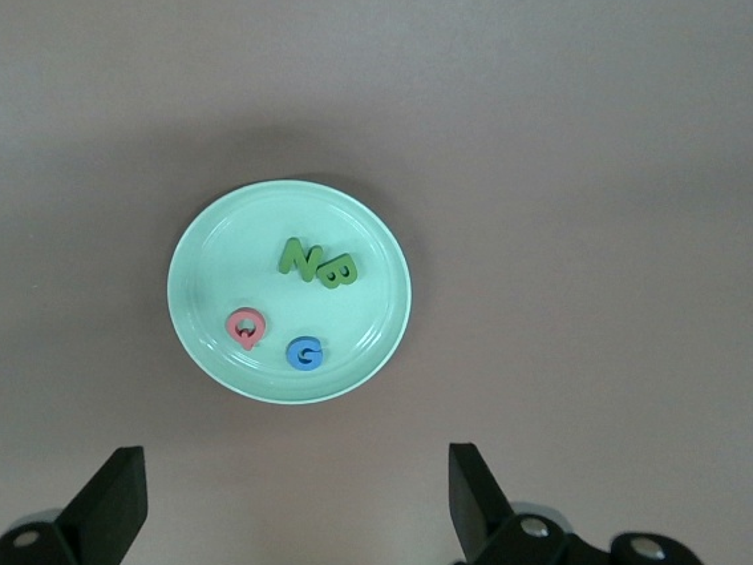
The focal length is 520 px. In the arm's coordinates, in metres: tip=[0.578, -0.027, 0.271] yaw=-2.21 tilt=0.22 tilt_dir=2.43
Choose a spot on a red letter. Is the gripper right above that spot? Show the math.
Red letter: at (246, 330)
Spot straight below the gripper: (319, 229)
Error right in the image ≈ -0.065 m
Error up in the image ≈ -0.090 m
Image right, in the arm's axes = (cos(yaw), sin(yaw)) = (cos(-2.21), sin(-2.21)) = (-0.597, -0.803)
Image up, in the arm's axes = (-sin(yaw), cos(yaw)) = (0.803, -0.597)
Move = error right × image right + error up × image up = -0.065 × (-0.597, -0.803) + (-0.090) × (0.803, -0.597) = (-0.033, 0.106) m
Target = tip + move = (0.578, -0.027) + (-0.033, 0.106) = (0.545, 0.079) m
Length of the move = √((-0.033)² + 0.106²) = 0.111 m
Lined up (within 0.02 m)? 0.111 ≥ 0.02, so no
